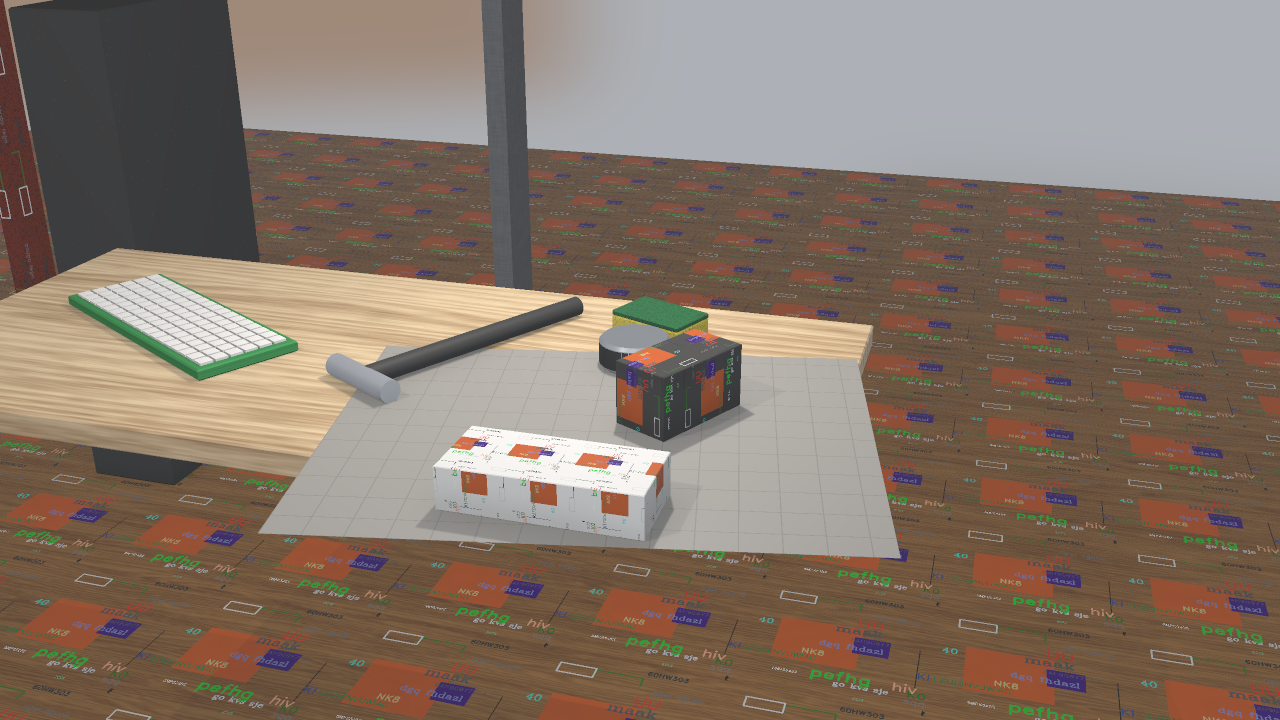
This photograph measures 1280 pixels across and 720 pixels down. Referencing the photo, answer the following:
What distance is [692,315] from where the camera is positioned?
1.53 m

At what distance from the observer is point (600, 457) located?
3.809ft

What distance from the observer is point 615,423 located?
133.3 centimetres

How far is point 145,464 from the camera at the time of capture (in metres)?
2.98

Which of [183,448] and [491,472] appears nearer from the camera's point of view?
[491,472]

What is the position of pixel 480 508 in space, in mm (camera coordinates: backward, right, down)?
(-1148, -146, 136)

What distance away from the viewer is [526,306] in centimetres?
166.4

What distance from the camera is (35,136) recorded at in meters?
2.72

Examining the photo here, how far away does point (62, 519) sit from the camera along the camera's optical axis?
2.84 m

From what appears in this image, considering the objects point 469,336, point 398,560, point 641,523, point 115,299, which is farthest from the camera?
point 398,560

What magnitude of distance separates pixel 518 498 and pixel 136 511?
204.4cm

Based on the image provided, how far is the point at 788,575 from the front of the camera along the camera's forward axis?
2625 mm

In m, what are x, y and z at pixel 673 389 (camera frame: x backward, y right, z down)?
(-1.280, 0.034, 0.030)

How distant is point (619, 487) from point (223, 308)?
29.22 inches

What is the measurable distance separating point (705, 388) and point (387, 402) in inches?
13.88

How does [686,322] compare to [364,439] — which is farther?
[686,322]

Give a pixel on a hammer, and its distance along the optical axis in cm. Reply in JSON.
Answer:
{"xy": [442, 351], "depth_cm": 147.1}

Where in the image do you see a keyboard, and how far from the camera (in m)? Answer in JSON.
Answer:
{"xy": [183, 326], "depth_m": 1.550}

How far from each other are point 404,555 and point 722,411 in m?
1.52
